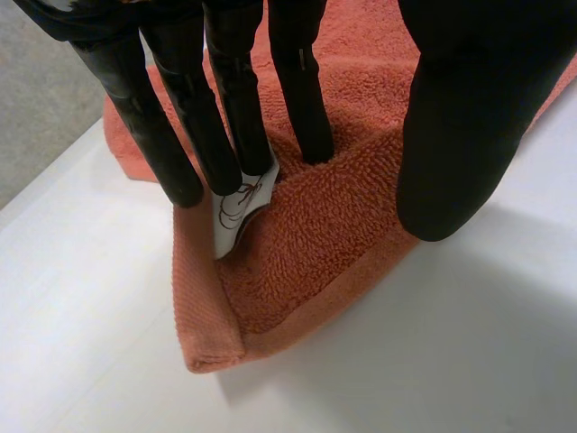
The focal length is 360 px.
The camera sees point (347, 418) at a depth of 17cm.
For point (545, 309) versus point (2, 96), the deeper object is point (2, 96).
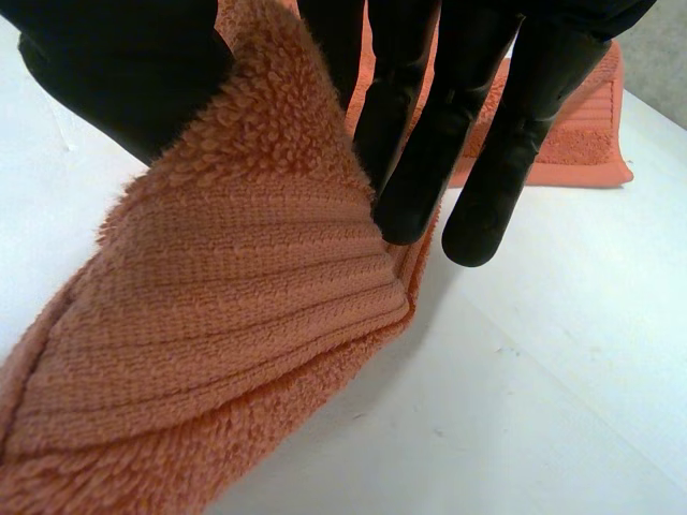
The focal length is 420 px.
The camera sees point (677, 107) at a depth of 52cm.
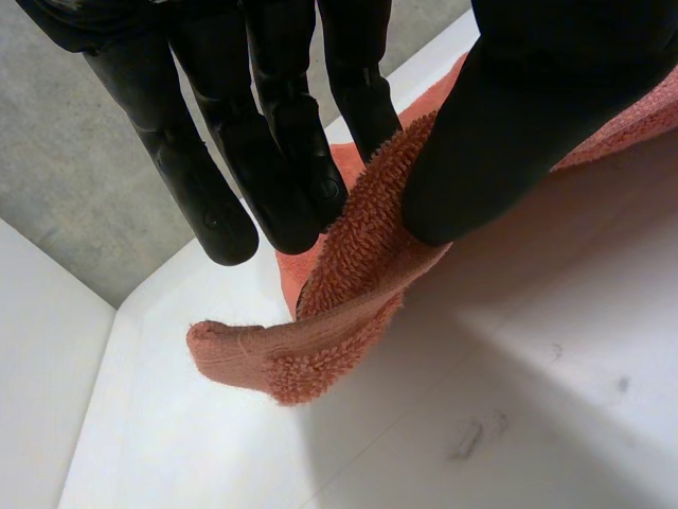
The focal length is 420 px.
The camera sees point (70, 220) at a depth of 59cm.
